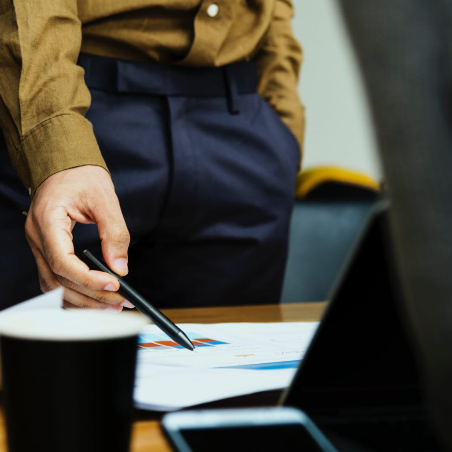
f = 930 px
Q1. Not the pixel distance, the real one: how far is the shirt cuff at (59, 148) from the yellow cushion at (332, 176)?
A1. 1363 millimeters.

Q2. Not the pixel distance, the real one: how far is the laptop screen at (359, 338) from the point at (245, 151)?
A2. 723 millimeters.

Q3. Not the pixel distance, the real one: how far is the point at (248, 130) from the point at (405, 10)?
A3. 909 millimeters.

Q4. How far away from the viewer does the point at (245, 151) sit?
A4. 1430 millimeters.

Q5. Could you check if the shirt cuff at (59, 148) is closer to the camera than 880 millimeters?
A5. No.

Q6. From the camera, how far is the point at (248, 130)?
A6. 1421 millimeters.

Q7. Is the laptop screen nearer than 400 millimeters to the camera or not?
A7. No.

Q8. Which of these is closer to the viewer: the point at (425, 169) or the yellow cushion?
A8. The point at (425, 169).

